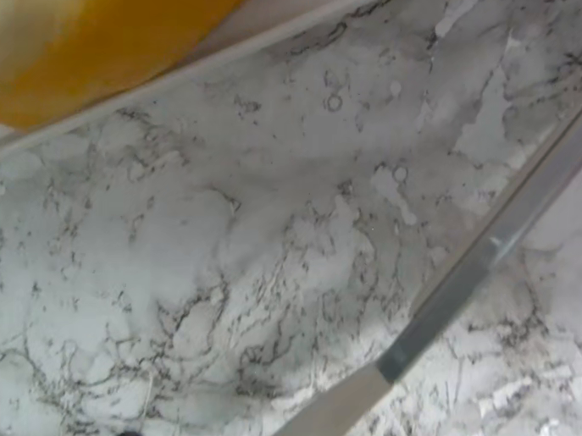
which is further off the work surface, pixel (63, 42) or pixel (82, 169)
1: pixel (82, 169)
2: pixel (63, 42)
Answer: 2
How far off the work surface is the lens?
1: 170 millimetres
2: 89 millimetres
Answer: 1
